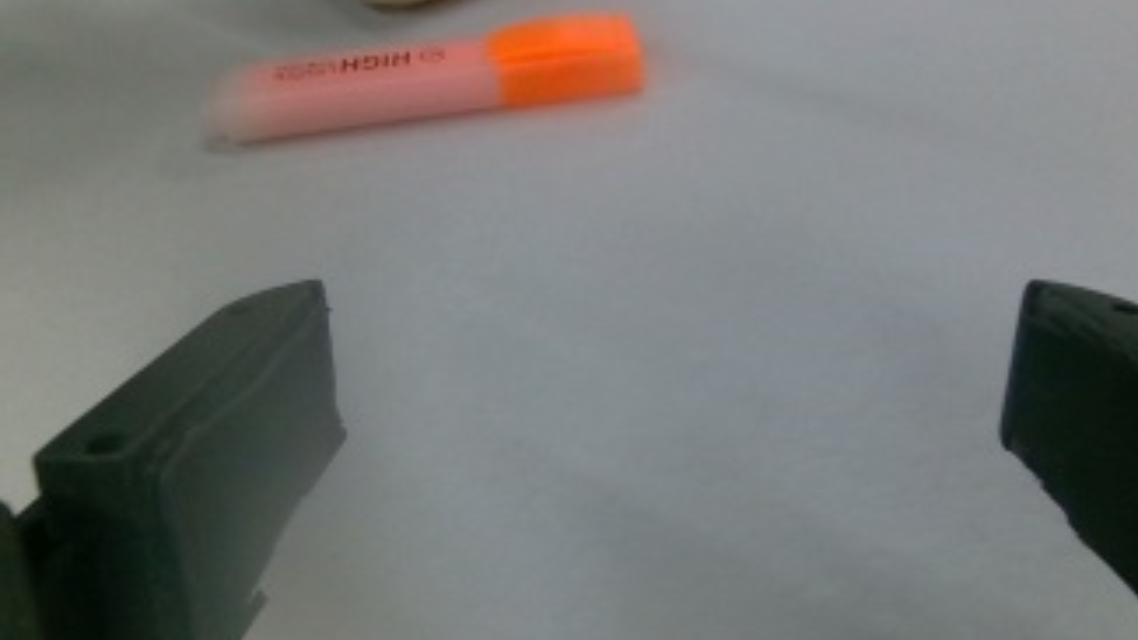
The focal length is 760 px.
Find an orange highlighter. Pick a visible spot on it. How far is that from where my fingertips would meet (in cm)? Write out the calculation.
Where the fingertips would meet: at (661, 305), depth ~ 11.2 cm
Orange highlighter: at (432, 75), depth ~ 20.2 cm
Forward = object depth - fingertip depth = 20.2 - 11.2 = 9.0 cm
Right of the fingertips ~ -5.4 cm
Down from the fingertips ~ -5.6 cm
Total distance = sqrt(forward**2 + right**2 + down**2) = sqrt(9.0**2 + (-5.4)**2 + (-5.6)**2) = 11.9 cm
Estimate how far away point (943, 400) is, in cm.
14.4
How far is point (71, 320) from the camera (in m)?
0.171
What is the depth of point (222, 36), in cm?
24.6
